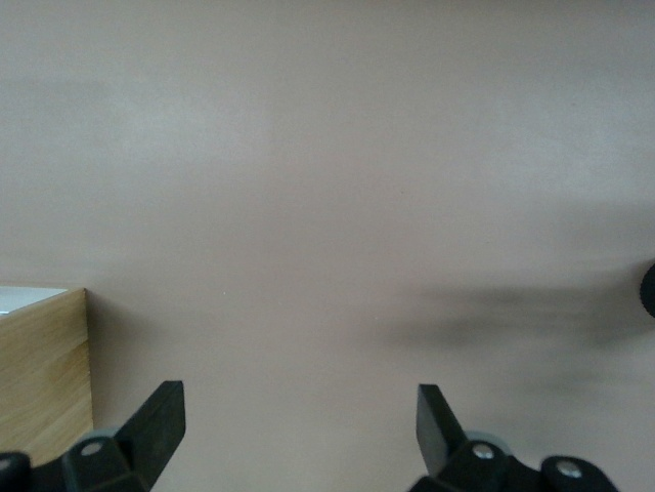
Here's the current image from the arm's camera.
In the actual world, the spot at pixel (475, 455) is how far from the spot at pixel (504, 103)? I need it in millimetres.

Just about 489 millimetres.

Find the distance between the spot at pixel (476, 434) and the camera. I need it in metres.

Maybe 0.557 metres.

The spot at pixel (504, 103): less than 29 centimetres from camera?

no

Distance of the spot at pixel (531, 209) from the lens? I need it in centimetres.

I'd estimate 51.2 centimetres.

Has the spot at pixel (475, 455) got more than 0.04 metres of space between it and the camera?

yes

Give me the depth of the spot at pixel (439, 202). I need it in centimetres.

I'd say 51.3 centimetres.

